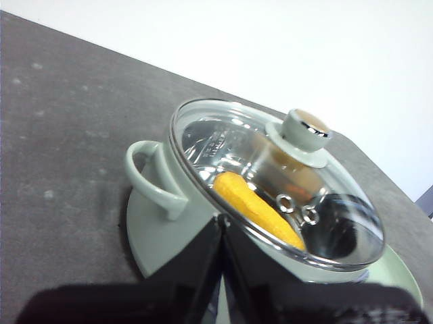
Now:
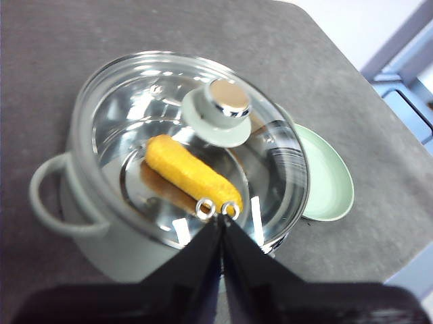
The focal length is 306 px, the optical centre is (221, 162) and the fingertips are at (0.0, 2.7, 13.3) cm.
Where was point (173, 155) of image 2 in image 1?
[240, 188]
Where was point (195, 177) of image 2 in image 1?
[259, 213]
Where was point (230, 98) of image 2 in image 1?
[313, 122]
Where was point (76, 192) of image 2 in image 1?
[163, 171]
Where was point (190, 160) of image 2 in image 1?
[255, 197]
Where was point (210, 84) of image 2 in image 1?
[296, 110]
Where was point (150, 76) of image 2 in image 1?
[231, 123]
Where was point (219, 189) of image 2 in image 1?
[283, 229]
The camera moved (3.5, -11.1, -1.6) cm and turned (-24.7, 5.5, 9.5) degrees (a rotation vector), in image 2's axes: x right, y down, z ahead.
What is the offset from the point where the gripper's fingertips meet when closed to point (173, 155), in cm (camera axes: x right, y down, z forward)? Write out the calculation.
In image 1: (240, 188)
Lens distortion: small
With the camera's turn undone = (240, 188) rotated by (24.7, -5.5, -9.5) degrees = (203, 51)
Parallax in y = 51 - 155 = -104 px
Pixels from centre = 51 - 162 = -111 px
Depth = (focal length * move down - pixels from centre * move ahead) / parallax = (306 * (-11.1) - (-111) * (-1.6)) / (-104) = (-3396.6 - 177.6) / (-104) = -3574.2 / (-104) = 34.4 cm
Right of the camera = (x - centre x) * depth / focal length = (173 - 221) * 34.4 / 306 = -5.4 cm
Down from the camera = (y - centre y) * depth / focal length = (155 - 162) * 34.4 / 306 = -0.8 cm
Offset = (right, down, depth) - fingertips = (-5.4, -0.8, 34.4) - (0.0, 2.7, 13.3) = (-5.4, -3.5, 21.1) cm
Would closing now pinch that exact spot? no
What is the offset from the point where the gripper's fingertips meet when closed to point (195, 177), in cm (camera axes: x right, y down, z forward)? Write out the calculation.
In image 1: (259, 213)
Lens distortion: small
With the camera's turn undone = (259, 213) rotated by (24.7, -5.5, -9.5) degrees = (226, 75)
Parallax in y = 75 - 177 = -102 px
Pixels from centre = 75 - 162 = -87 px
Depth = (focal length * move down - pixels from centre * move ahead) / parallax = (306 * (-11.1) - (-87) * (-1.6)) / (-102) = (-3396.6 - 139.2) / (-102) = -3535.8 / (-102) = 34.7 cm
Right of the camera = (x - centre x) * depth / focal length = (195 - 221) * 34.7 / 306 = -2.9 cm
Down from the camera = (y - centre y) * depth / focal length = (177 - 162) * 34.7 / 306 = 1.7 cm
Offset = (right, down, depth) - fingertips = (-2.9, 1.7, 34.7) - (0.0, 2.7, 13.3) = (-2.9, -1.0, 21.4) cm
Would closing now pinch that exact spot? no
